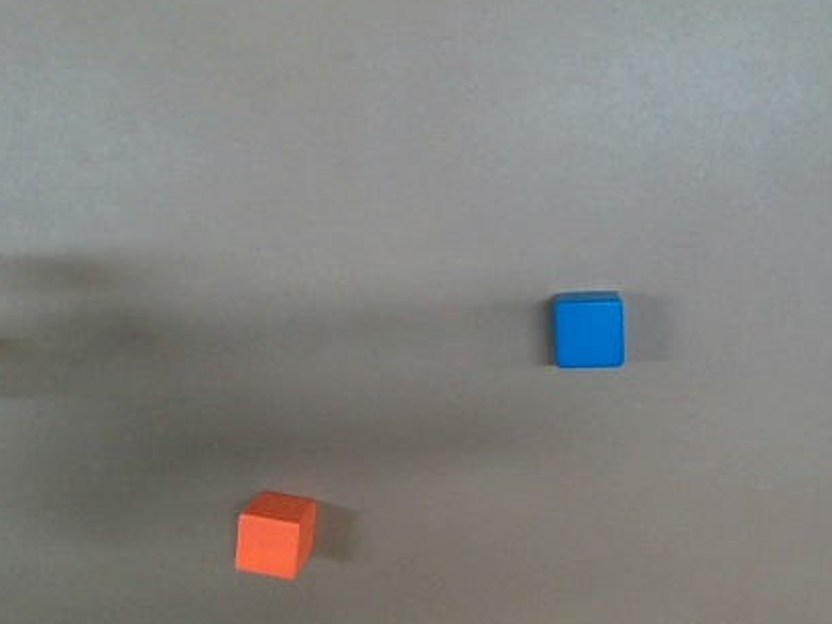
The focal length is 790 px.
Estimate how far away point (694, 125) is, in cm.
58.1
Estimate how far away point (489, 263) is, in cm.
61.3
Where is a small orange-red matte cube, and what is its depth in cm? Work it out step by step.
Pixel: (277, 525)
Edge pixels: (268, 573), (282, 495)
Size in the image = sqrt((282 - 268)**2 + (573 - 495)**2) = 79 px
Real size ~ 6.4 cm
Distance = focal length * real size / size in the image = 790 * 6.4 / 79 = 64.0 cm
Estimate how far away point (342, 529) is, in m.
0.673
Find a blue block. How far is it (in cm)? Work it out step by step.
Pixel: (588, 316)
Edge pixels: (588, 293), (588, 366)
Size in the image = 366 - 293 = 73 px
Real size ~ 5.3 cm
Distance = focal length * real size / size in the image = 790 * 5.3 / 73 = 57.4 cm
